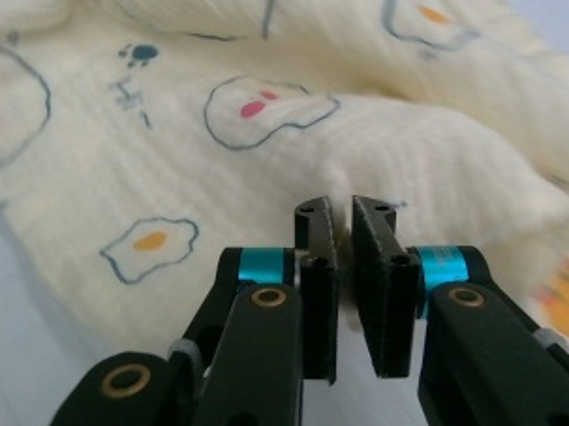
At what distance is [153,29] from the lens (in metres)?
0.160

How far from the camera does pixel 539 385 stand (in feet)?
0.165

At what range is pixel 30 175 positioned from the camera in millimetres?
147

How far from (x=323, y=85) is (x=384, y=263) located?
0.308ft

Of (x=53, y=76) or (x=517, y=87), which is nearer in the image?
(x=517, y=87)

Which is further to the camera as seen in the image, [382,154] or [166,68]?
[166,68]

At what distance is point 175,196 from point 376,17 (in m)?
0.085

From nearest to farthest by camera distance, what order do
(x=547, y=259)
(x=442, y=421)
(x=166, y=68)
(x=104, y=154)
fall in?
(x=442, y=421)
(x=547, y=259)
(x=104, y=154)
(x=166, y=68)

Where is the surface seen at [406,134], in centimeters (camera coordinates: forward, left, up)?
(11.8, -3.6, 2.3)

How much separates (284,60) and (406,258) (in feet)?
0.334

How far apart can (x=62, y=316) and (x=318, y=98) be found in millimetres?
106

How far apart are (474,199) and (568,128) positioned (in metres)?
0.044

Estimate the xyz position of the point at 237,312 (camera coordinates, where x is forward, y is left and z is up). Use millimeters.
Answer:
(65, 7, -16)

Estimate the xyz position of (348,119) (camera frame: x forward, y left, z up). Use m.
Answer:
(0.127, -0.020, 0.029)

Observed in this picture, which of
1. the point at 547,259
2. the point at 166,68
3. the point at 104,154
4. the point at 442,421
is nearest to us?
the point at 442,421

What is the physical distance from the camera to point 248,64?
15.5cm

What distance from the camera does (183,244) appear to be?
11.2cm

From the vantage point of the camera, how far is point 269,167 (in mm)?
121

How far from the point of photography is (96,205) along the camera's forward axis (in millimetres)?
135

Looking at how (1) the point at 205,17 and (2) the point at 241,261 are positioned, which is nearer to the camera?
(2) the point at 241,261

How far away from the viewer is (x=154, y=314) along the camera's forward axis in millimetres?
122

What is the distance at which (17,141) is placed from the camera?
0.494 ft

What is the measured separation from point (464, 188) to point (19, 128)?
0.150 metres
